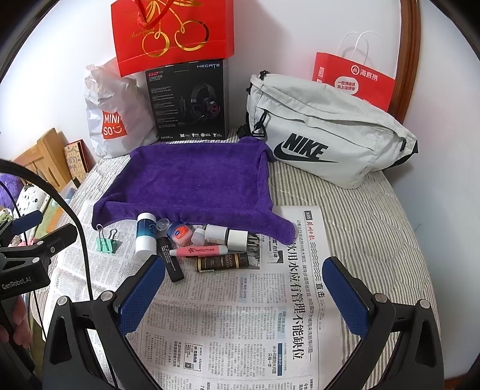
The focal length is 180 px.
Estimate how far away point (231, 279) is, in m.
0.25
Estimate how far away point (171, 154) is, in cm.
43.1
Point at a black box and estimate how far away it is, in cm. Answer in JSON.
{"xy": [189, 95], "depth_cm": 40.1}
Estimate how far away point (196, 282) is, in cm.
24.5
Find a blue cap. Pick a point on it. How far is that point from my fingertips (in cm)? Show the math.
Where the fingertips would meet: pixel (245, 254), depth ≈ 12.9 cm
Blue cap: pixel (175, 225), depth ≈ 28.6 cm
Forward = object depth - fingertip depth = 28.6 - 12.9 = 15.7 cm
Right of the fingertips ≈ -11.3 cm
Down from the fingertips ≈ -0.2 cm
Straight-line distance = sqrt(forward^2 + right^2 + down^2) = sqrt(15.7^2 + (-11.3)^2 + (-0.2)^2) = 19.3 cm
